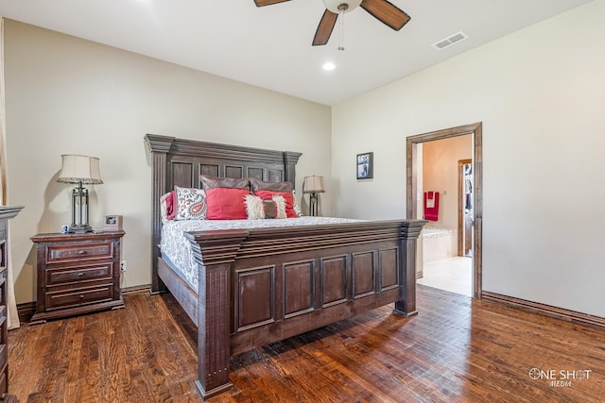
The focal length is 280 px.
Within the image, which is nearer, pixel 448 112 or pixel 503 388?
pixel 503 388

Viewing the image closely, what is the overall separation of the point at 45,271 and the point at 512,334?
408 cm

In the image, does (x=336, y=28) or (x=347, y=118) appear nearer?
(x=336, y=28)

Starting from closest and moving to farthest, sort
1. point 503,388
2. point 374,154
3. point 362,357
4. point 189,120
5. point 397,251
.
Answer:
point 503,388 < point 362,357 < point 397,251 < point 189,120 < point 374,154

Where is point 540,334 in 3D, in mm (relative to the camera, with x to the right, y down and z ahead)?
(1963, 1100, 2332)

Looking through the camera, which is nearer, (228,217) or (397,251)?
(397,251)

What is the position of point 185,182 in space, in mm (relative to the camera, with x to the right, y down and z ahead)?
(-1508, -244, 3648)

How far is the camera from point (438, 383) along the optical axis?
168cm

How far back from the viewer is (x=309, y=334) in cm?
232

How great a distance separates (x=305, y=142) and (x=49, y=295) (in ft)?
12.6

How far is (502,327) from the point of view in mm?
2453

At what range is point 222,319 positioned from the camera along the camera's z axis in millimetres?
1639

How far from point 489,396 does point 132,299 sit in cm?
332

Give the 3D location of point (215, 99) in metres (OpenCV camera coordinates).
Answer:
(-1.23, -1.43, 3.96)

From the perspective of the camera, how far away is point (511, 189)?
2990 millimetres

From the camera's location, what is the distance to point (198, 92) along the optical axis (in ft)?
12.6

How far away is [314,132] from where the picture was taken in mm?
5043

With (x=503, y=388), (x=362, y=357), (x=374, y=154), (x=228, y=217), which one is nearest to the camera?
(x=503, y=388)

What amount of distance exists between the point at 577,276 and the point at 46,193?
521cm

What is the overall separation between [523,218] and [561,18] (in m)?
1.93

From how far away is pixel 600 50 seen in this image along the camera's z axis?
248 cm

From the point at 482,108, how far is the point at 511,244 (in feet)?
5.09

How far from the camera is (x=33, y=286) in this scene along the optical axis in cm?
285
